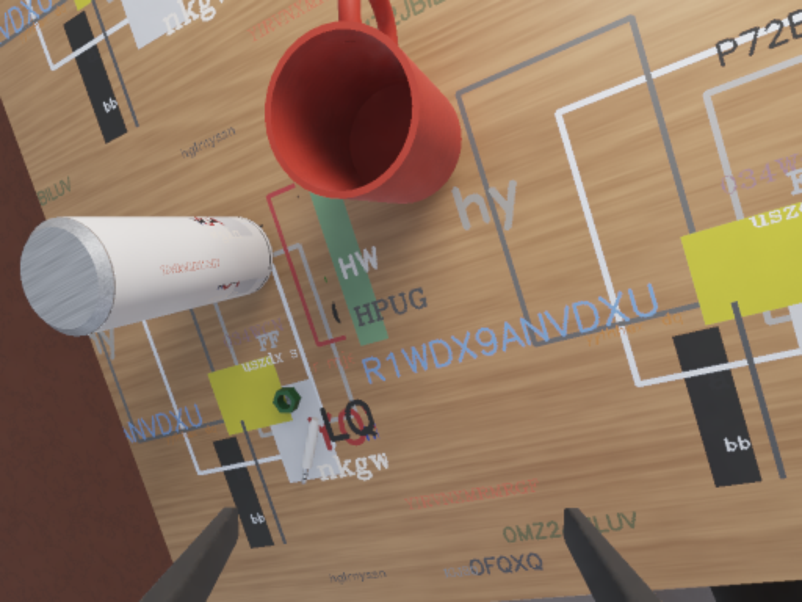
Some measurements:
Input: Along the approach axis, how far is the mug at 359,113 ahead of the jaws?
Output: Something like 200 mm.
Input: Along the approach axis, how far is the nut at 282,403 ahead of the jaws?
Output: Something like 227 mm.
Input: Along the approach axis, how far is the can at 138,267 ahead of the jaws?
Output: Something like 116 mm.
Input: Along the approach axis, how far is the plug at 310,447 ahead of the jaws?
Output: Something like 218 mm.
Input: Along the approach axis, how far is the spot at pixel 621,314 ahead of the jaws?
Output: Something like 163 mm.
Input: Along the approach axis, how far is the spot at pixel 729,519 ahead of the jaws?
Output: Something like 149 mm.
